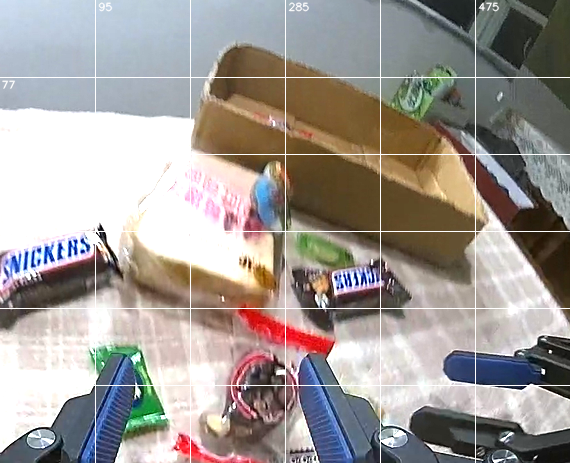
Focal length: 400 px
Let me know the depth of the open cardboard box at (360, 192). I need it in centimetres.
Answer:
Around 29.3 cm.
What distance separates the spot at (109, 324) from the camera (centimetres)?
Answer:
Around 18.1 cm.
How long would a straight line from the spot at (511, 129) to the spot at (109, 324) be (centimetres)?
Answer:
Around 141.2 cm.
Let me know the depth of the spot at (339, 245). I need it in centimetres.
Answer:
Around 29.8 cm.
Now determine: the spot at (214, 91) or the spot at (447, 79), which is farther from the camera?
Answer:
The spot at (447, 79).
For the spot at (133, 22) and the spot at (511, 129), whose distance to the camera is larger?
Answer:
The spot at (511, 129).
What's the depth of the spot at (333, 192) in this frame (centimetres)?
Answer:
Around 29.6 cm.
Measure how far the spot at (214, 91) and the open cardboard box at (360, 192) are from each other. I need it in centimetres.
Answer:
Around 14.4 cm.
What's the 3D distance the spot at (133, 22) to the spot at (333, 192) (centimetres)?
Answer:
Around 54.8 cm.
